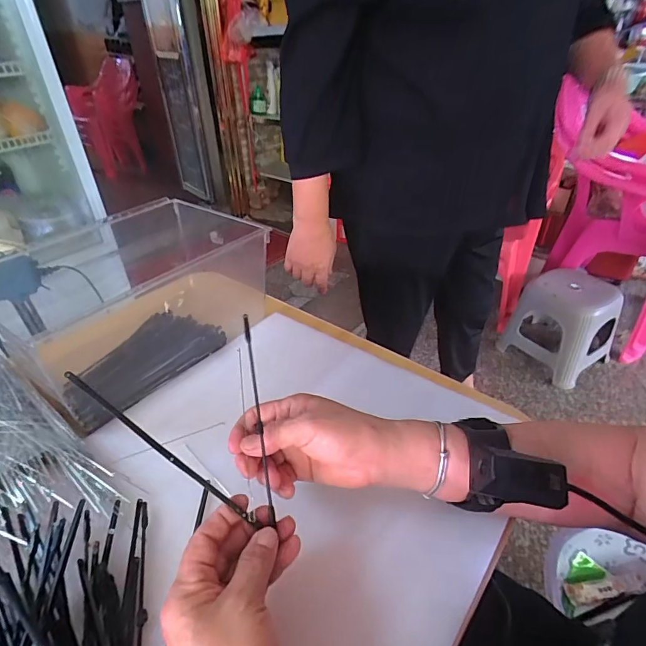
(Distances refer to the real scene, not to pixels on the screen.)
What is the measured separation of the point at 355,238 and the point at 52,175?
1408 mm

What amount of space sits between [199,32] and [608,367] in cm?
253.8

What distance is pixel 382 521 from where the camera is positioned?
1.197ft

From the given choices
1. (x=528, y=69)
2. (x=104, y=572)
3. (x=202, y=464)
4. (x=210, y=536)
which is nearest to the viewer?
(x=210, y=536)

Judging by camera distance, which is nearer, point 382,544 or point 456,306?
point 382,544

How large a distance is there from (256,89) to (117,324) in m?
2.403

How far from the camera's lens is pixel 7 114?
1312 mm

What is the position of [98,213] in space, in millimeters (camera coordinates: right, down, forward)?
(-861, -419, 1618)

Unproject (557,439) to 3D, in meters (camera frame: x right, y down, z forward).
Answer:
(0.190, 0.094, 0.341)

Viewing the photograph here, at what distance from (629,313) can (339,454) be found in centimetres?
207.2

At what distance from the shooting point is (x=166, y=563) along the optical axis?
33.2 centimetres

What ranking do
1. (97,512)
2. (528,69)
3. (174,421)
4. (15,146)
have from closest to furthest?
(97,512)
(174,421)
(528,69)
(15,146)

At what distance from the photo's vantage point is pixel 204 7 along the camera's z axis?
2.318 m

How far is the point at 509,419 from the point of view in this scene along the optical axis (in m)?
0.440

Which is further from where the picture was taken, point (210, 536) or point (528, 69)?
point (528, 69)

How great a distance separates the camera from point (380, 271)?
88.3 centimetres

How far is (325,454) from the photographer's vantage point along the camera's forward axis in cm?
32.3

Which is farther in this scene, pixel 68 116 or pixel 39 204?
pixel 39 204

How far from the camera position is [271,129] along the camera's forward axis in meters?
2.593

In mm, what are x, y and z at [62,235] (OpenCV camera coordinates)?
(-904, -305, 1462)

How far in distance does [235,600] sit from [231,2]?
283.8 centimetres

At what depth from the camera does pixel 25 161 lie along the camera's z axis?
1621 mm

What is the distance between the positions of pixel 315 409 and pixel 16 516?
0.248 meters
